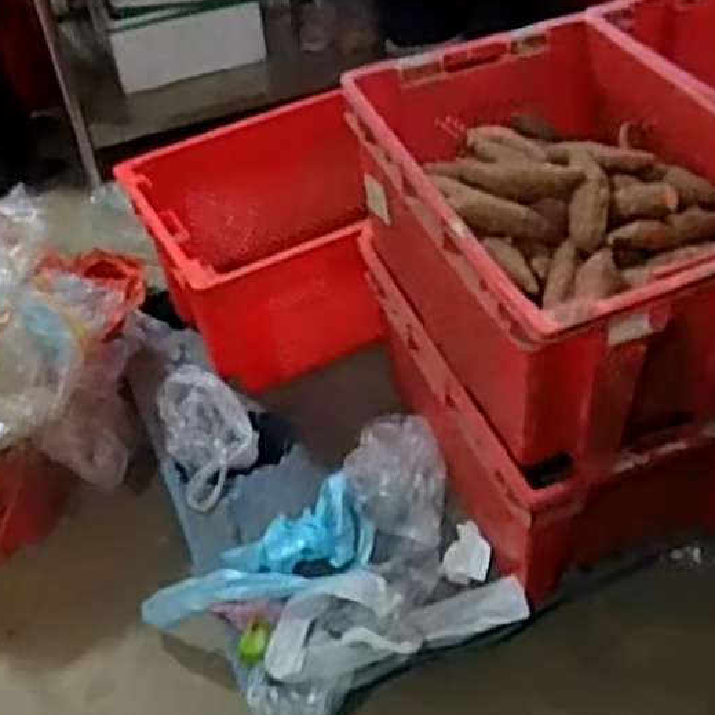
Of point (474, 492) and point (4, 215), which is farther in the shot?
point (4, 215)

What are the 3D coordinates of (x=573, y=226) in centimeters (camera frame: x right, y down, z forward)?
(28.3, -17.1, 126.0)

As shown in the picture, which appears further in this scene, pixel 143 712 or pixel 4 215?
pixel 4 215

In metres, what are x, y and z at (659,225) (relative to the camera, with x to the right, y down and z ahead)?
(0.391, -0.171, 1.251)

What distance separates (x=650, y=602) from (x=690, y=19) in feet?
3.069

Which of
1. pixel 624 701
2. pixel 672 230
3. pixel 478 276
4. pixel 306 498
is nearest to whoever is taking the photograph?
pixel 478 276

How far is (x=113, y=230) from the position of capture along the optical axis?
2.372 meters

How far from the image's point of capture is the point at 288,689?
52.91 inches

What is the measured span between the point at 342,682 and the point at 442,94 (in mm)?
872

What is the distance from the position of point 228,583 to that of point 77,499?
468mm

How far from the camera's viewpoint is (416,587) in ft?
4.780

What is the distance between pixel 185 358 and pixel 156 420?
20.4 cm

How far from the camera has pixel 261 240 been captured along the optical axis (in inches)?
80.78

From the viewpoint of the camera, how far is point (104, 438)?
5.267ft

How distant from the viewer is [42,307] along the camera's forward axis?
156.2 centimetres

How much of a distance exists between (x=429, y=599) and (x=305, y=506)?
25.6cm

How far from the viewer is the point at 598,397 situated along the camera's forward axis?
1.141 metres

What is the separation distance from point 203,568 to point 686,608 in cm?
75.4

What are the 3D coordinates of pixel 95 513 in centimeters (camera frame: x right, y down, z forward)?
(-49.9, 29.6, 184.1)

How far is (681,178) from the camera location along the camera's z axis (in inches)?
48.56

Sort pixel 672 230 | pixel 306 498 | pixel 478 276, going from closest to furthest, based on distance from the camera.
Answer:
pixel 478 276 < pixel 672 230 < pixel 306 498

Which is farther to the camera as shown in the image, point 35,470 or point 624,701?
point 35,470

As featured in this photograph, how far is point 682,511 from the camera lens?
1.477 m
